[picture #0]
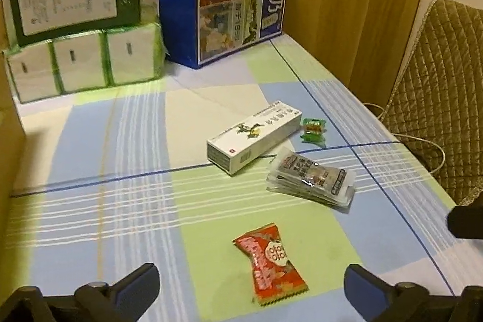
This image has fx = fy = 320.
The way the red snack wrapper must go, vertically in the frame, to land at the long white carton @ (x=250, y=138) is up.
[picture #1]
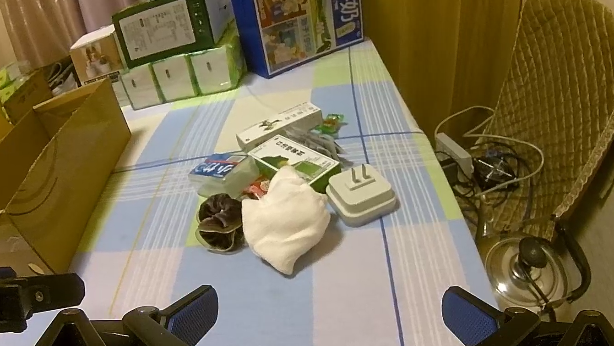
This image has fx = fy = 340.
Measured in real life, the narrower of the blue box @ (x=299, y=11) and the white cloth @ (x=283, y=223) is the white cloth.
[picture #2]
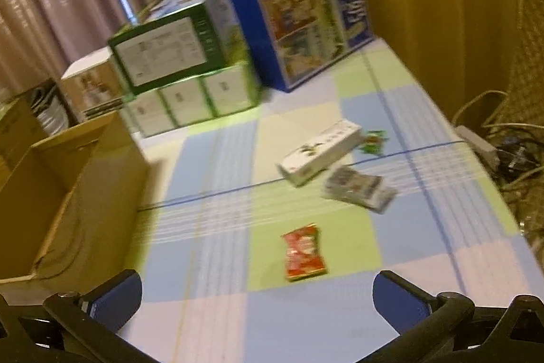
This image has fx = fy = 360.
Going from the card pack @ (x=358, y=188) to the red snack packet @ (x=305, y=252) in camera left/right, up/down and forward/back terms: 7.0 centimetres left, 7.0 centimetres down and 3.5 centimetres back.
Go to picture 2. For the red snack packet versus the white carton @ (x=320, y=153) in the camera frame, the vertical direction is down.
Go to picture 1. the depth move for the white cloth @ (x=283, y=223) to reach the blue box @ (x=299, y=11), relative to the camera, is farther
